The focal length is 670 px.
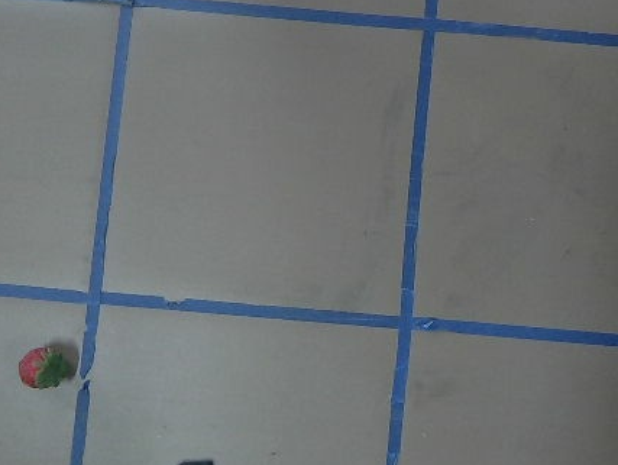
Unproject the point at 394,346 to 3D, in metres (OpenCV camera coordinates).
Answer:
(0.067, 0.089, 0.521)

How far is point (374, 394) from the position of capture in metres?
0.521

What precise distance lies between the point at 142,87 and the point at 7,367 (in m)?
0.241

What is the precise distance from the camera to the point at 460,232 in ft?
1.708

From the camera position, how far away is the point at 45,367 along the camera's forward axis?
51.2 centimetres

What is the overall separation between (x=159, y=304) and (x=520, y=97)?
32.7 cm

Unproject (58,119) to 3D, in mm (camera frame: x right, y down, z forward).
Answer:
(-196, -89, 547)

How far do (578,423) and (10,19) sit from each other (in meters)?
0.549

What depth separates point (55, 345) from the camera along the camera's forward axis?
1.771ft

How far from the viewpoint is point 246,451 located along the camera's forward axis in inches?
20.74

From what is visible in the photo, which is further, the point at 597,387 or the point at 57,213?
the point at 57,213

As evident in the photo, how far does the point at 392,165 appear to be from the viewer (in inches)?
20.73

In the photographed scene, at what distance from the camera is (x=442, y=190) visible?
1.716 ft

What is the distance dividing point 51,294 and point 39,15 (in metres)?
0.221

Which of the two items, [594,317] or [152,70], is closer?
[594,317]

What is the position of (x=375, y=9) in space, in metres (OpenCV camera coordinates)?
(0.053, -0.177, 0.532)

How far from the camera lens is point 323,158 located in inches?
20.89

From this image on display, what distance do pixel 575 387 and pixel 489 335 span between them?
78 millimetres

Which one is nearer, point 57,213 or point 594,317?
point 594,317

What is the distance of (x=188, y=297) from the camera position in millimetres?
534

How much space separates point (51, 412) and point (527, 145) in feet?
1.396
